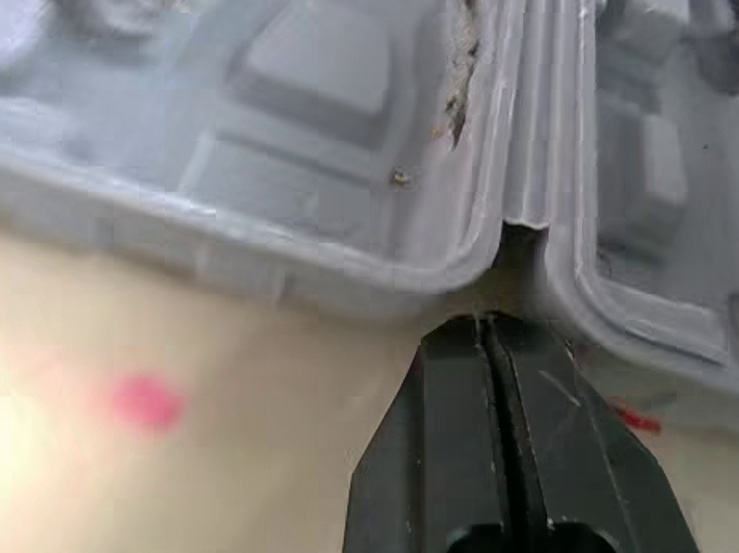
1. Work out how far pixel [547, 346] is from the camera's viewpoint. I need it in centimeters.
Approx. 8.1 centimeters.
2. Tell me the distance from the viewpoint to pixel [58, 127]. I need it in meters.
Approx. 0.085 meters.
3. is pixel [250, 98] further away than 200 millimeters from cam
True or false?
False.
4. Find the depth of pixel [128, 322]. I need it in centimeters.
Approx. 8.9 centimeters.
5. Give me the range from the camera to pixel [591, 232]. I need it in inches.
Approx. 3.6 inches.
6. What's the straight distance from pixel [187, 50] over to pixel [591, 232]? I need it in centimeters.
Approx. 7.0 centimeters.
